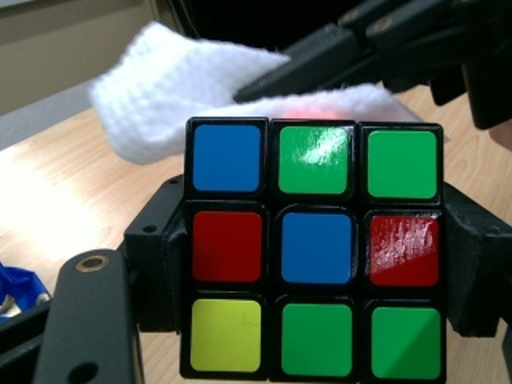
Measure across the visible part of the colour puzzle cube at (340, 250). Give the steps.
Actual size: about 6.1 cm
Opposite edges: (186, 250), (442, 250)
Size in pixels = 442 - 186 = 256 px
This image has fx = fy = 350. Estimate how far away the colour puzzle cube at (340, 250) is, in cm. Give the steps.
Distance = focal length * actual size / size in pixels = 350 * 6.1 / 256 = 8.3 cm
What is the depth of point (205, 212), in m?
0.086
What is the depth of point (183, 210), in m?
0.086
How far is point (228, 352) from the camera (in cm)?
8.2
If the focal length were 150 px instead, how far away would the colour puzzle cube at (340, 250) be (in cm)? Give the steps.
Distance = focal length * actual size / size in pixels = 150 * 6.1 / 256 = 3.6 cm
